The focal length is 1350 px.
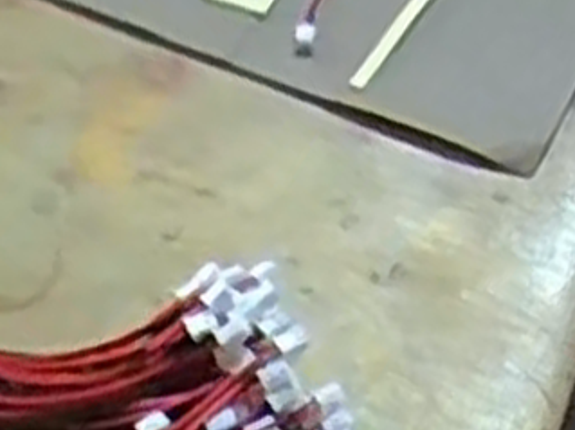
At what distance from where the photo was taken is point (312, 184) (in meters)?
0.425

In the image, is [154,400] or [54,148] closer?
[154,400]

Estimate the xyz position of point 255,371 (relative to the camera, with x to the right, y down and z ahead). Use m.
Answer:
(-0.009, 0.042, 0.363)

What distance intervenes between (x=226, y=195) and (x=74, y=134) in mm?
55

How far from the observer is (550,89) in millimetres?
446

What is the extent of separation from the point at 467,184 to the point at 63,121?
132 millimetres

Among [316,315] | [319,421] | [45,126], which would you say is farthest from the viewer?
[45,126]

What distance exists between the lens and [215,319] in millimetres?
368

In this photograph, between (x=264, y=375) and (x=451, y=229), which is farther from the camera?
(x=451, y=229)

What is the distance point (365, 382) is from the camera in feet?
1.246

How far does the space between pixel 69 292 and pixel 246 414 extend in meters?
0.075

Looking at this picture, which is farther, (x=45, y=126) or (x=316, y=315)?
(x=45, y=126)

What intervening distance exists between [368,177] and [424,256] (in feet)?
0.111

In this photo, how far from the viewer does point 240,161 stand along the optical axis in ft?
1.415

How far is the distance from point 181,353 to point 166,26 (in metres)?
0.143

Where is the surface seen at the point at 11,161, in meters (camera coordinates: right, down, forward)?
(-0.087, -0.017, 0.429)

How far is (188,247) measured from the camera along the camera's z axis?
409 millimetres

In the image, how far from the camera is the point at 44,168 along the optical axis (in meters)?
0.429

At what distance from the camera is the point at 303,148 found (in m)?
0.433

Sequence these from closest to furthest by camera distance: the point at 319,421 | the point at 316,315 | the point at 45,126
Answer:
the point at 319,421 < the point at 316,315 < the point at 45,126

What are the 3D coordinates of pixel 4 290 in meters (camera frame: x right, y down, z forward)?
(-0.083, 0.022, 0.401)

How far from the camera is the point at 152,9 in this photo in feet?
1.544

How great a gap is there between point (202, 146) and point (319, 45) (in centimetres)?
5.5
